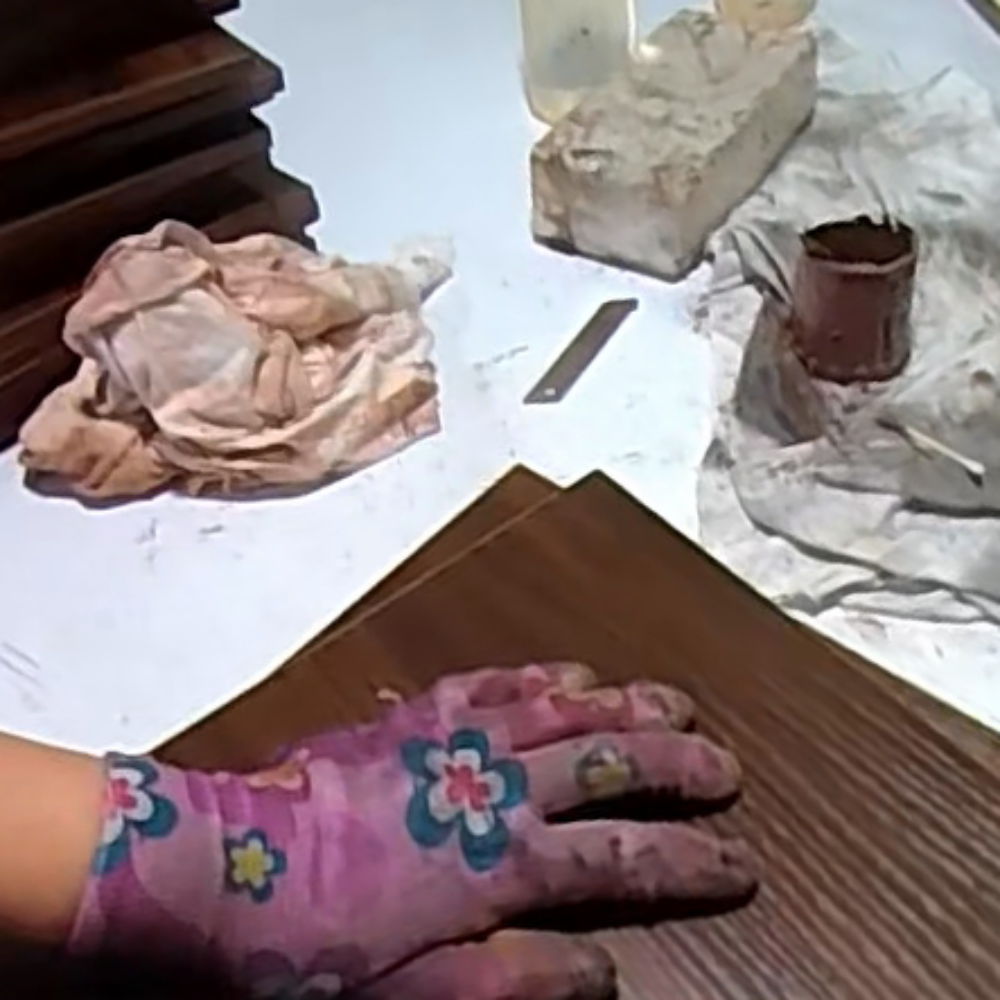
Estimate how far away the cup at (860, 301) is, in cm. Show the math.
Opposite edges: (851, 218), (851, 386)
True size ≈ 8.8 cm
Size in the image = 386 - 218 = 168 px
Focal length ≈ 1330 px
Distance from the camera = focal length × true size / size in the image = 1330 × 8.8 / 168 = 69.7 cm
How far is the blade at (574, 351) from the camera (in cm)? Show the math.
Opposite edges: (624, 298), (538, 405)
True size ≈ 7.6 cm
Size in the image = √((624 - 538)² + (405 - 298)²) = 137 px
Distance from the camera = focal length × true size / size in the image = 1330 × 7.6 / 137 = 73.8 cm
